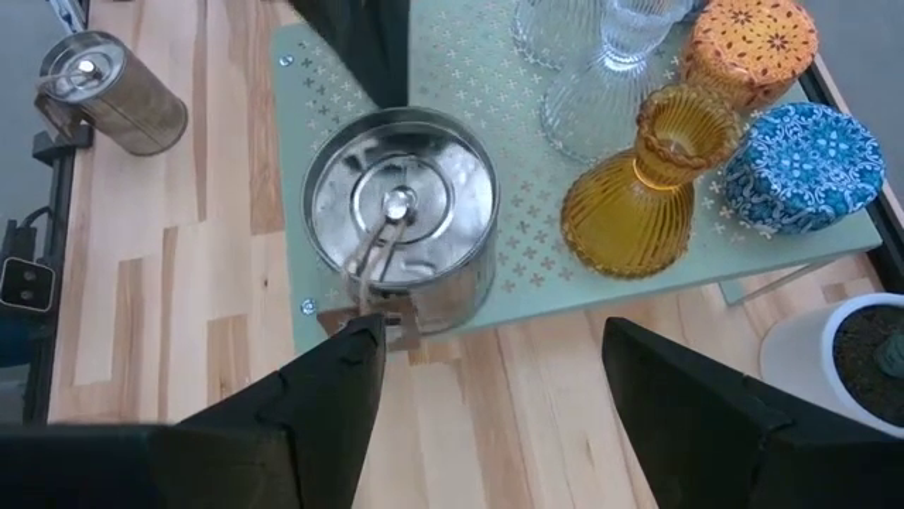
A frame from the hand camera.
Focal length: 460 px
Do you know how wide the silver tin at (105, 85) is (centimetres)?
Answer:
7.2 cm
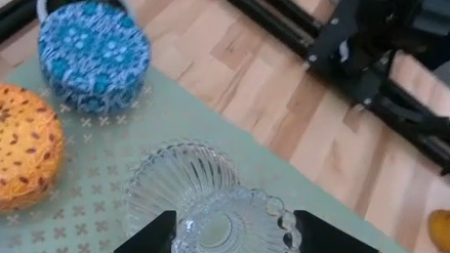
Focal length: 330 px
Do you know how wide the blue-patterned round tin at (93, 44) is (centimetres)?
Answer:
6.1 cm
